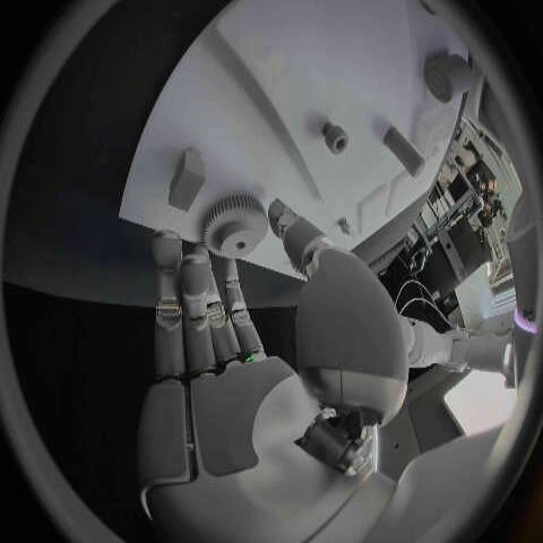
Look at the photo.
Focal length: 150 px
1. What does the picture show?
A grey robotic hand reaches toward a toothed gear on a pale surface that also holds several other small grey parts, with cluttered equipment in the background.
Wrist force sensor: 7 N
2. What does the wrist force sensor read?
The wrist force sensor reads 7 N.
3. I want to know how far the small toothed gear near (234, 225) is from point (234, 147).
1.9 inches.
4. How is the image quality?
The image is dim and slightly soft, with heavy fisheye distortion and dark edges.
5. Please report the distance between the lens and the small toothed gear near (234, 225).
4.7 inches.
